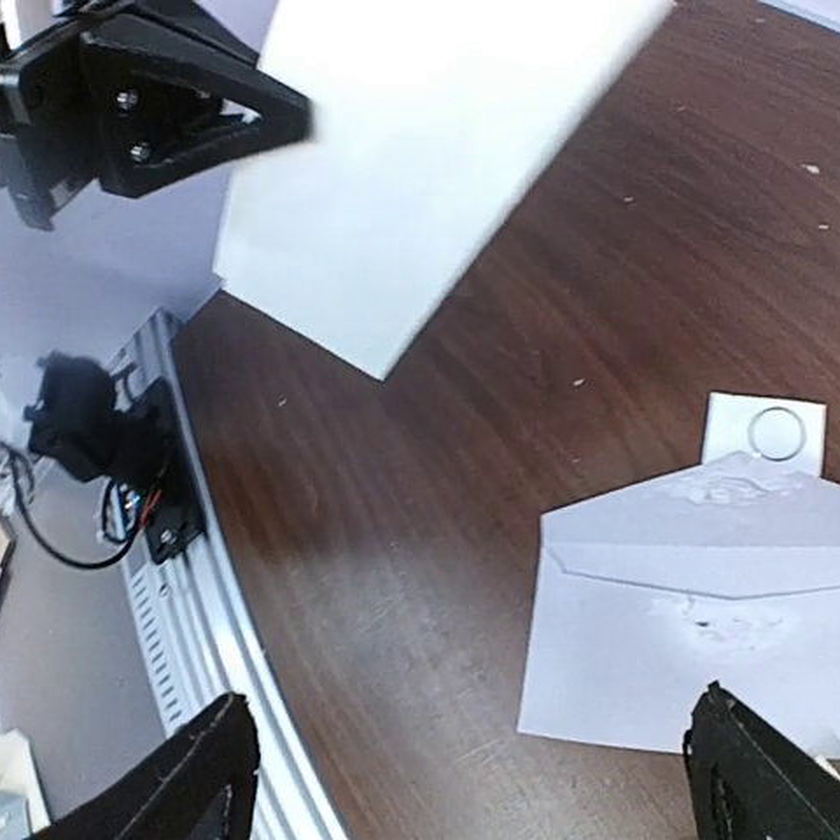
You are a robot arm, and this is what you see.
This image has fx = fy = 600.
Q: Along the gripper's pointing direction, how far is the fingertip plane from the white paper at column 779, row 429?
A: About 21.0 centimetres.
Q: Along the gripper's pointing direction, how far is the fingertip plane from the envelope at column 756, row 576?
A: About 15.7 centimetres.
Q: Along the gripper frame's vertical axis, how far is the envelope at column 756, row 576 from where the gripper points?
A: The TCP, moving up or down in the gripper's own frame to center on the envelope at column 756, row 576, needs to go 10.0 centimetres down.
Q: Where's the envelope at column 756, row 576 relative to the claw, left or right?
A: Right, no doubt.
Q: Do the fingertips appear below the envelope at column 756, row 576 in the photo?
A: Yes.
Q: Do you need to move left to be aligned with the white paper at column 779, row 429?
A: No.
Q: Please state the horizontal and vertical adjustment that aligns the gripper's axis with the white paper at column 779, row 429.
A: The gripper should go 17.4 centimetres to the right and 4.0 centimetres down.
